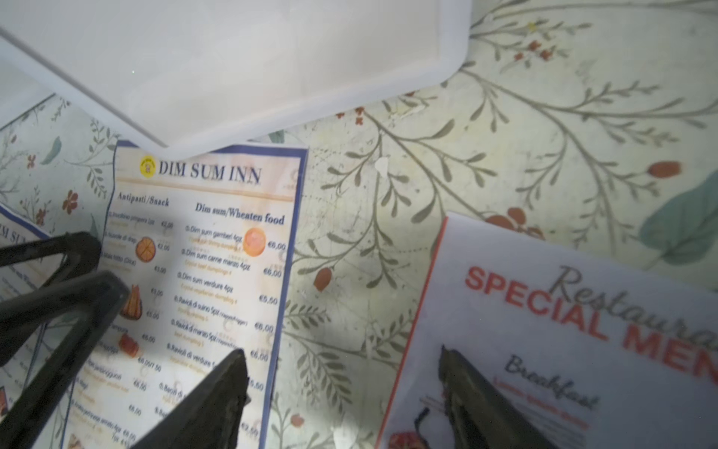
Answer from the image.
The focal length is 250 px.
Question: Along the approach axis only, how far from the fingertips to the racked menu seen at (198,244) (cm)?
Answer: 6 cm.

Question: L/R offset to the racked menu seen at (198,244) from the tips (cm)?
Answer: Left by 9 cm.

